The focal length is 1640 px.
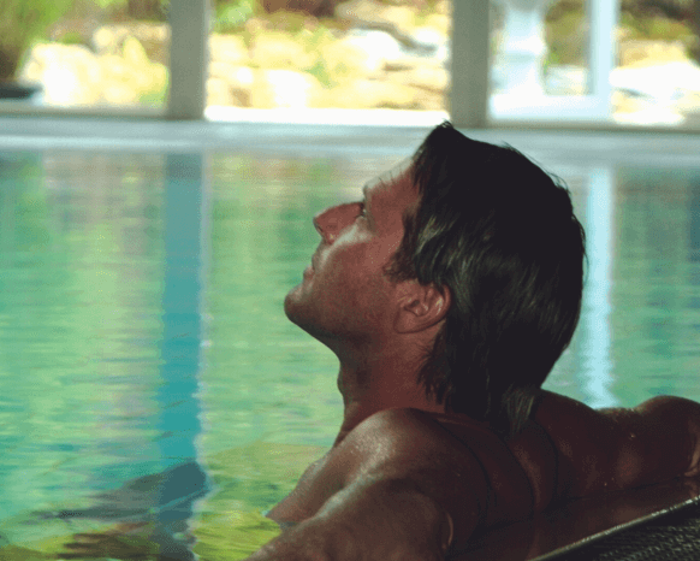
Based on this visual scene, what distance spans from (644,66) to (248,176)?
572 cm

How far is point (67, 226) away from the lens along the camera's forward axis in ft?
18.7

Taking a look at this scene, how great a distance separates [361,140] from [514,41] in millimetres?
1785

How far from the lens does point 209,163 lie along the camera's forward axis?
9371 mm

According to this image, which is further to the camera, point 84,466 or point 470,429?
point 84,466

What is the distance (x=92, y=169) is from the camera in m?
8.75

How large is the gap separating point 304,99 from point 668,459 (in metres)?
12.0

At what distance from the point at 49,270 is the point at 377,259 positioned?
2879mm

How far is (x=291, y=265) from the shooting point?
4754 millimetres

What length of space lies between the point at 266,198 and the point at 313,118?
23.2 ft

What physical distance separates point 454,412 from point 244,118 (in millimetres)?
12147

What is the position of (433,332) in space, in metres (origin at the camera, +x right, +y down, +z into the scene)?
(0.09, 0.06, 1.81)

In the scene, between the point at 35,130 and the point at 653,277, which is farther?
the point at 35,130

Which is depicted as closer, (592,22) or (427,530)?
(427,530)

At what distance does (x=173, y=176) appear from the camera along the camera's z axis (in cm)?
827

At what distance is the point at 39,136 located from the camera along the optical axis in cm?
1184

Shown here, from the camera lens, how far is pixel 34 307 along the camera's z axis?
389cm

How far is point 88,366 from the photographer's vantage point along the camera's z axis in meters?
3.14

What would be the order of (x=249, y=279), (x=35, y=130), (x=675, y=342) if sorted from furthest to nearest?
(x=35, y=130) → (x=249, y=279) → (x=675, y=342)

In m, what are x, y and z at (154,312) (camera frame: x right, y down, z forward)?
(-0.46, 0.07, 3.86)

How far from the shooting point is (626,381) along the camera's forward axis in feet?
10.3

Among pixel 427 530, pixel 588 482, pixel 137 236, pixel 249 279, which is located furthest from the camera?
pixel 137 236

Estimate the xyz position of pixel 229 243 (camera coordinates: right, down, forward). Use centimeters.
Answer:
(-39, -12, 528)
